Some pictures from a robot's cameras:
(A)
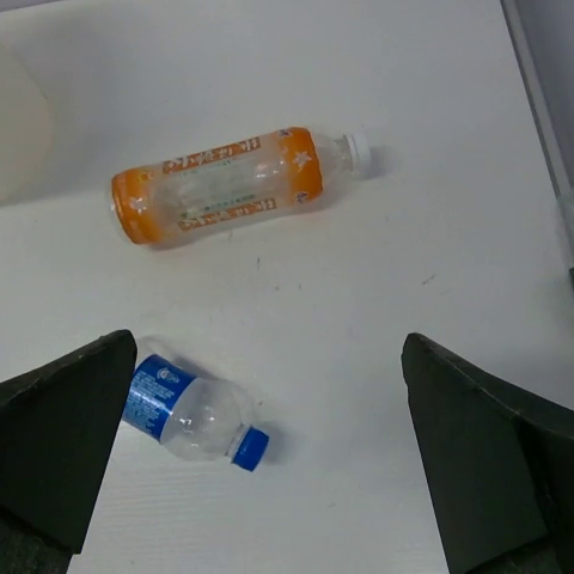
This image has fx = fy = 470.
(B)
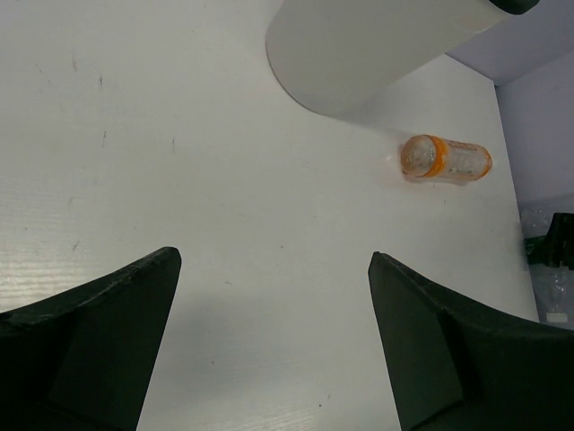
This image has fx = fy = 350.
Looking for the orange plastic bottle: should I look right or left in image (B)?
Right
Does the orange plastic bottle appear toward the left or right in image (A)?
Left
